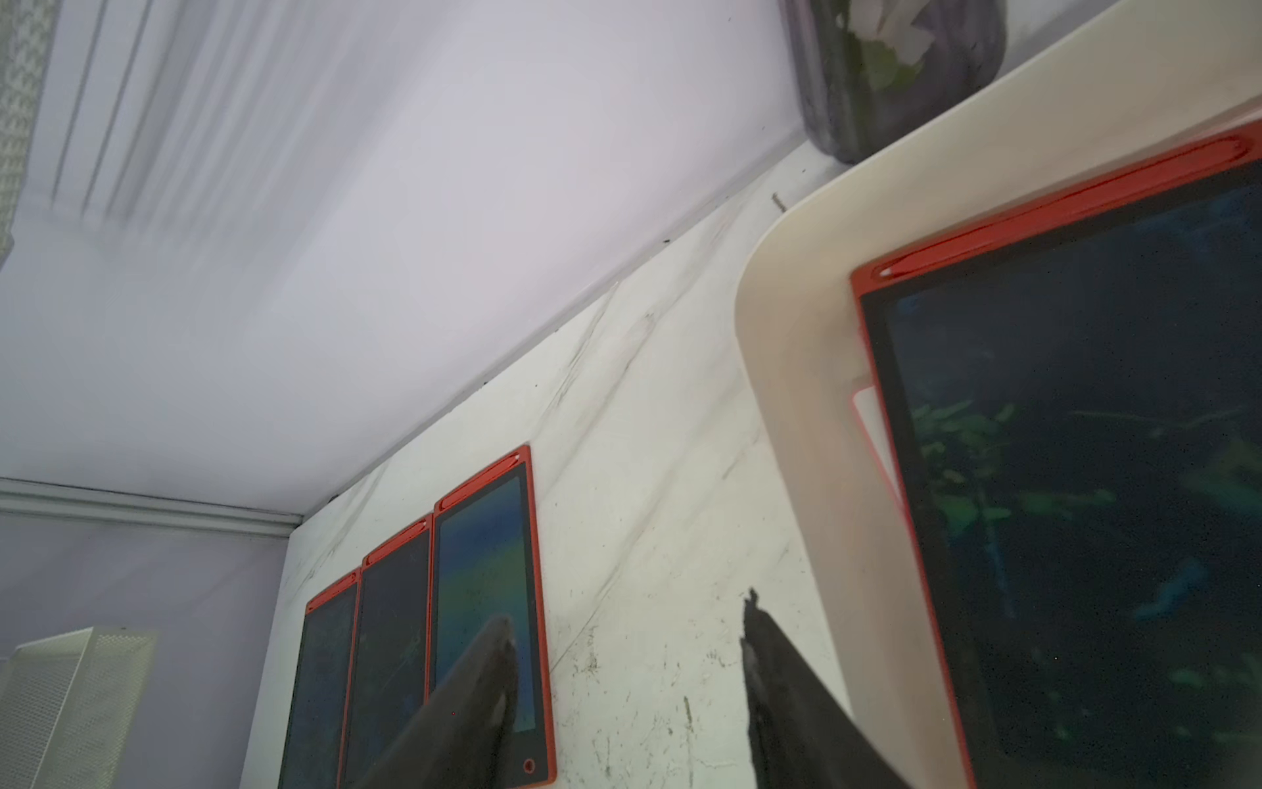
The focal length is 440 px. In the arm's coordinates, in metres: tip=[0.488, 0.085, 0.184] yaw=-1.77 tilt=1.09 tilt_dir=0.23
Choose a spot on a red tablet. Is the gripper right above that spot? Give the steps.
Red tablet: pixel (1092, 478)
Where the gripper would land: (829, 638)
Gap right in the picture ≈ 0.102 m
Gap up in the picture ≈ 0.048 m
Picture right, in the arm's axes = (cos(yaw), sin(yaw)) = (cos(-1.77), sin(-1.77)) = (-0.198, -0.980)
Picture up, in the arm's axes = (-sin(yaw), cos(yaw)) = (0.980, -0.198)
Move = gap right · picture right + gap up · picture up = 0.102 · (-0.198, -0.980) + 0.048 · (0.980, -0.198) = (0.027, -0.109) m
Goal = tip + move = (0.488, 0.085) + (0.027, -0.109) = (0.515, -0.024) m
Length of the move = √(0.027² + (-0.109)²) = 0.112 m
Lined up (within 0.02 m)? 0.112 ≥ 0.02, so no
